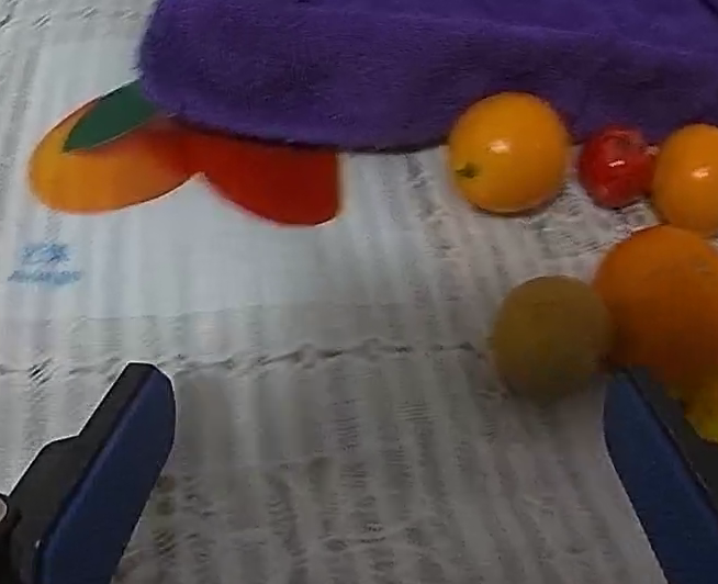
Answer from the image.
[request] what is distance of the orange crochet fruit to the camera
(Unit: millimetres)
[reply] I can't see the orange crochet fruit here.
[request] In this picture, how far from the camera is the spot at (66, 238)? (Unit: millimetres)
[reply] about 146 mm
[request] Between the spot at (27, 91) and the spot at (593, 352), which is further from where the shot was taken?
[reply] the spot at (27, 91)
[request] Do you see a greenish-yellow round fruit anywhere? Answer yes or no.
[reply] yes
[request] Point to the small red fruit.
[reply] (618, 165)
